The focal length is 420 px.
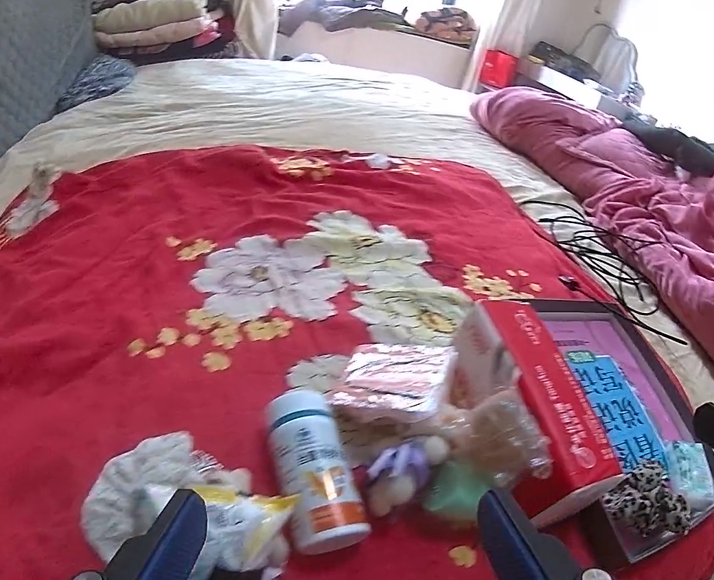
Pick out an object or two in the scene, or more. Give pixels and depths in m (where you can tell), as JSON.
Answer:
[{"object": "purple doll", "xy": [404, 472], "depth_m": 0.249}, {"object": "white bottle", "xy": [316, 479], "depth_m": 0.243}, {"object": "yellow-white packet", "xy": [231, 560], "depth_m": 0.179}, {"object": "red flowered blanket", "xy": [108, 287], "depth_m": 0.399}, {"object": "pink packet", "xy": [397, 381], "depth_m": 0.312}, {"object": "white cloth", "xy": [130, 483]}]

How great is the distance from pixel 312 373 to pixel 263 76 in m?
1.293

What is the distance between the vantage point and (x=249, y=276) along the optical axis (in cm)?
45.5

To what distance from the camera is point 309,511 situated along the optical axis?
22.9 cm

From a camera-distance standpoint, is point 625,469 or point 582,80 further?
point 582,80

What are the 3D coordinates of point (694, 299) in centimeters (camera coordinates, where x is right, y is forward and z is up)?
(57.3, 55.3, 2.1)

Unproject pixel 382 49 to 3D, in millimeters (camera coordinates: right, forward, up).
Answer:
(190, 2687, 1761)

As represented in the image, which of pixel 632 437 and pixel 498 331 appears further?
pixel 632 437

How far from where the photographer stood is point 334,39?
2.557 m

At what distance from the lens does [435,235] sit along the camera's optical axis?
598 mm

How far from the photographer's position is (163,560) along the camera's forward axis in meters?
0.073

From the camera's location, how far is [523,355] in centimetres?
30.6

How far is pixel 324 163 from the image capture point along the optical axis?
70.3cm

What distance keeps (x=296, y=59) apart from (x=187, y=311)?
2.303m

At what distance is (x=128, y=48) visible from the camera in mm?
1415

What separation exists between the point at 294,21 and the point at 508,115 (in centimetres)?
204.5

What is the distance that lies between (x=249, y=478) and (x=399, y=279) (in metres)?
0.300

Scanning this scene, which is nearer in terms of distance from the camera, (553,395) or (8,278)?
(553,395)
